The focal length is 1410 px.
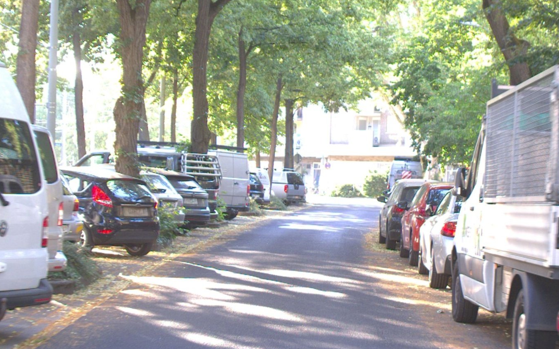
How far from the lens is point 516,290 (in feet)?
38.7

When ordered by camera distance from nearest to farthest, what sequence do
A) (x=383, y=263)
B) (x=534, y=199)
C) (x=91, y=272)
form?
(x=534, y=199), (x=91, y=272), (x=383, y=263)

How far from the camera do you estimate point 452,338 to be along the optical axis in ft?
44.3

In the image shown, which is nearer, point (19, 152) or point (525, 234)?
point (525, 234)

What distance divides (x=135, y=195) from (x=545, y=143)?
14229 mm

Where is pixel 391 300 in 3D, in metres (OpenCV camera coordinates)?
(1.38, 1.54, 17.39)

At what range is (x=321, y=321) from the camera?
14.8 metres

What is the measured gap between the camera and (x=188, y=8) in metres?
41.3

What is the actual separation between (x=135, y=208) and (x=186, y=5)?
18.9 metres

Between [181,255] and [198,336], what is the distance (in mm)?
12351

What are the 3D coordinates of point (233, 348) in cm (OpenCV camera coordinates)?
(-40, 149, 1218)

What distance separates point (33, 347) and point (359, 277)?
31.4 feet

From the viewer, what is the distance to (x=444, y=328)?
14.4 meters

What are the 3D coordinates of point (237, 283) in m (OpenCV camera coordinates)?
(-0.56, 1.48, 19.20)

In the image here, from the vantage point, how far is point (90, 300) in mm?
16231

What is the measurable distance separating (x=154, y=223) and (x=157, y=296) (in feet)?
22.0

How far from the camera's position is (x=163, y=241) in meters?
24.0

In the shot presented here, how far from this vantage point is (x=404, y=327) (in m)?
14.4

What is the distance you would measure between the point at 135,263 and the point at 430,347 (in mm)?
10373

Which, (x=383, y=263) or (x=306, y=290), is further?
(x=383, y=263)

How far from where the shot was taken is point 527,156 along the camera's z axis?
432 inches

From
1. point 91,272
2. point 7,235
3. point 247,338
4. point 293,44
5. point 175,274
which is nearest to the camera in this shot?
point 7,235

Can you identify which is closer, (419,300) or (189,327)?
(189,327)
